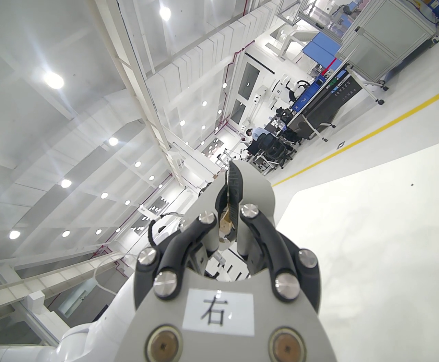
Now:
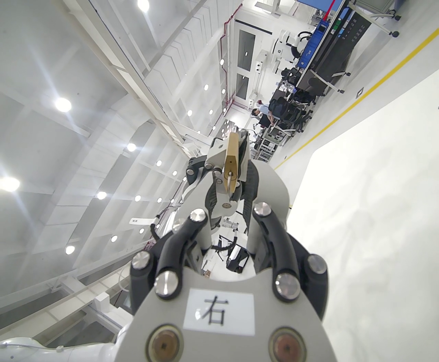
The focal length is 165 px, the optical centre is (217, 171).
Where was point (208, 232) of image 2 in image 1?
moved
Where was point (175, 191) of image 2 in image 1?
[147, 197]
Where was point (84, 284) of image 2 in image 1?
[20, 277]
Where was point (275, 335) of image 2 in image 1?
on the gripper
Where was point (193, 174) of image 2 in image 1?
moved
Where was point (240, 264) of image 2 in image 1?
hidden
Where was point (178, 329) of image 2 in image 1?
on the gripper
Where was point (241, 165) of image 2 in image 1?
moved
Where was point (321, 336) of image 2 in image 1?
on the gripper
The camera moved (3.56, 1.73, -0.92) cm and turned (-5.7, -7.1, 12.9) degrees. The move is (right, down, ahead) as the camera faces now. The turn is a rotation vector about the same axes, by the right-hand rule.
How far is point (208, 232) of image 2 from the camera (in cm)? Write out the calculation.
In image 1: it moved, so can't triangulate
Depth ≈ 10.5 cm
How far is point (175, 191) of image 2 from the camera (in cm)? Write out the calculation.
In image 1: (147, 197)
Lens distortion: small
With the camera's turn undone = (147, 197) rotated by (5.7, 7.1, -12.9) degrees = (176, 192)
Parallax in x = 176 − 175 = 1 px, too small to triangulate
Depth ≈ 769.0 cm
